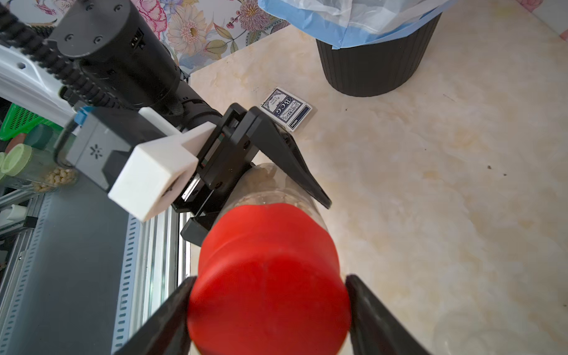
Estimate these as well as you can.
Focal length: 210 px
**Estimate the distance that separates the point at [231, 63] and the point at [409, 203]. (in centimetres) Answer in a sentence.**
The distance separating the point at [231, 63] and the point at [409, 203] is roughly 53.9 centimetres.

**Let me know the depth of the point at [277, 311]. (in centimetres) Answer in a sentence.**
The distance from the camera to the point at [277, 311] is 8.1 centimetres.

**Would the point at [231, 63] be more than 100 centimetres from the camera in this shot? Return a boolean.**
false

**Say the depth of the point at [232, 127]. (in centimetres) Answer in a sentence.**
The picture puts the point at [232, 127] at a depth of 15.7 centimetres.

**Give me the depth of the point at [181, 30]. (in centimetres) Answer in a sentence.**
From the lens, the point at [181, 30] is about 56.8 centimetres away.

